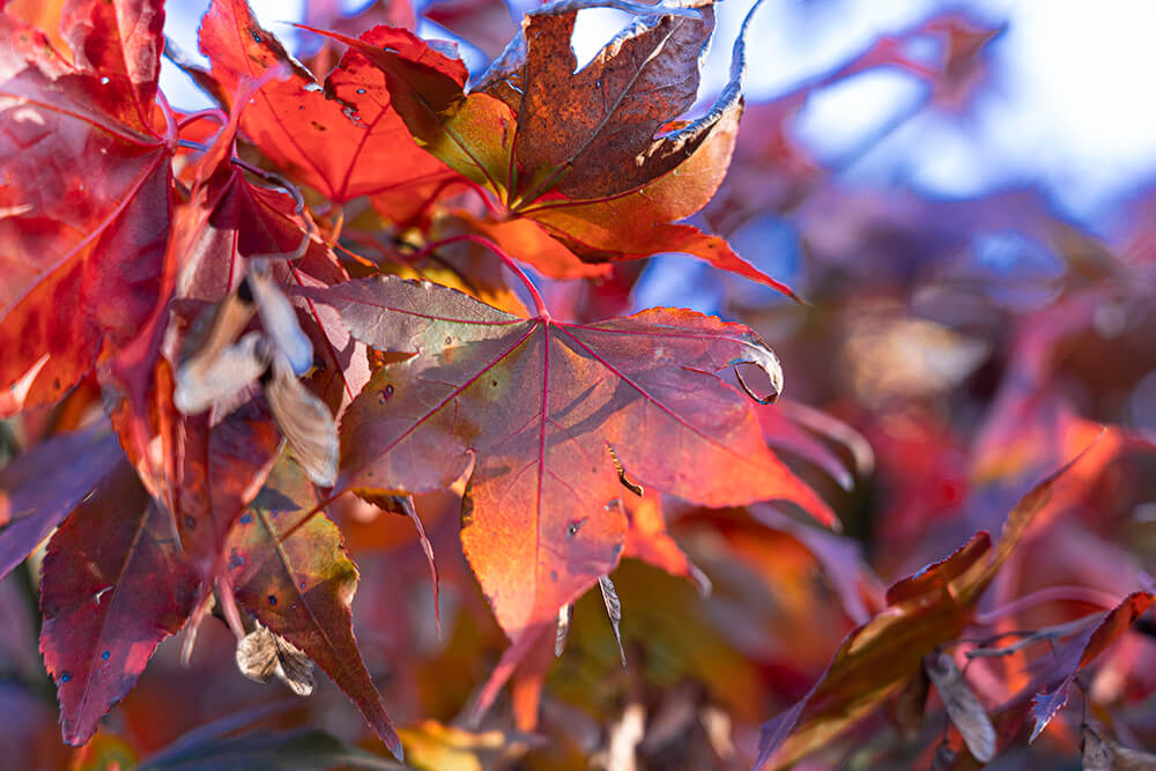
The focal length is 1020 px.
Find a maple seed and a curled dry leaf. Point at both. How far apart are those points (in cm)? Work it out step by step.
Maple seed: at (274, 660), depth ~ 16.2 cm
Curled dry leaf: at (303, 586), depth ~ 15.8 cm
Gap across the image ~ 1.4 cm
Depth gap = 16.2 - 15.8 = 0.4 cm
Straight-line distance = sqrt(gap across the image**2 + depth gap**2) = sqrt(1.4**2 + 0.4**2) = 1.5 cm
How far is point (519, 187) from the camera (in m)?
0.173
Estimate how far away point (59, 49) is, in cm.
15.6
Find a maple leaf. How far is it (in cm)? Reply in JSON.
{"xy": [553, 429], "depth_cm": 16.3}
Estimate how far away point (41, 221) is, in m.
0.154
